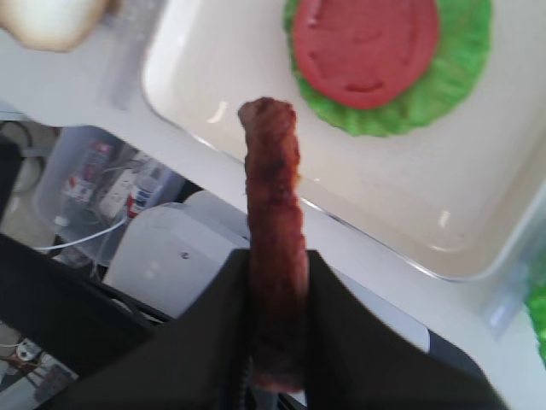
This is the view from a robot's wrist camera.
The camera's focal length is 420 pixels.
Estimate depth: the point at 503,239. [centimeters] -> ~24.8 centimeters.
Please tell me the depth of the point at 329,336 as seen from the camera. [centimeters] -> ~7.4 centimeters.
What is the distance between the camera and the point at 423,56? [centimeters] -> ~23.8 centimeters.
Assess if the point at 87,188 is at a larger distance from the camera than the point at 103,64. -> Yes.
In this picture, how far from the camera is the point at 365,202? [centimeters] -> ~28.4 centimeters.
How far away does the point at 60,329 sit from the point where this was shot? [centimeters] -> ~39.7 centimeters.
